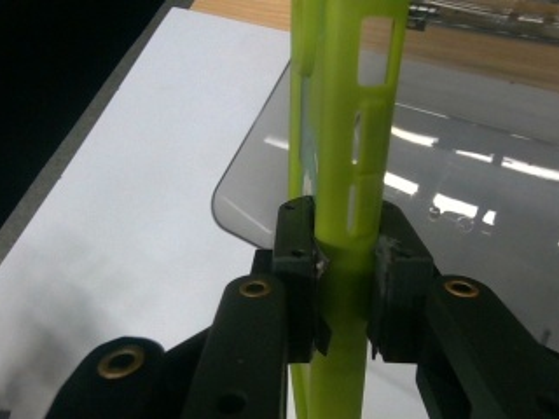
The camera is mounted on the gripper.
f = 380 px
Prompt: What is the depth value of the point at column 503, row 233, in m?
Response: 0.260 metres.

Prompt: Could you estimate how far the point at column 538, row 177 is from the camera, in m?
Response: 0.262 metres.

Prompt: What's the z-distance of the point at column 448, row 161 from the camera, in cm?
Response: 28.9 centimetres.

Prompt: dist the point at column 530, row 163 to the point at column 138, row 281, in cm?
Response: 34.5 centimetres.

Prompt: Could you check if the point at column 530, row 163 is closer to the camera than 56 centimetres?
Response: Yes.

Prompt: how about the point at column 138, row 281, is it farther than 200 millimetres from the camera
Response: Yes.

